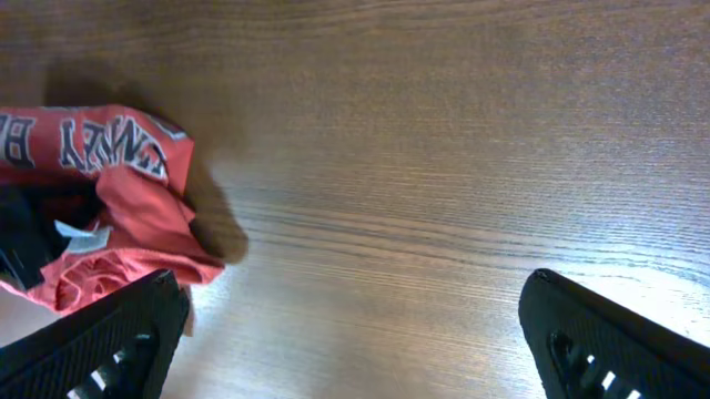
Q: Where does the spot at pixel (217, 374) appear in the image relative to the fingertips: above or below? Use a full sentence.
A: In the image, the spot at pixel (217, 374) is below the fingertips.
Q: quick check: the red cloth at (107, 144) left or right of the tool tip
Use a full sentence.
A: Relative to the gripper, the red cloth at (107, 144) is on the left.
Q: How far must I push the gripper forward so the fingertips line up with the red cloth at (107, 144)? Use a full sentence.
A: In the gripper's forward direction, the gap from the tips to the red cloth at (107, 144) measures 22.6 centimetres.
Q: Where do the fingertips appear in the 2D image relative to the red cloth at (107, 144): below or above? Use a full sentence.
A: In the 2D image, the fingertips are below the red cloth at (107, 144).
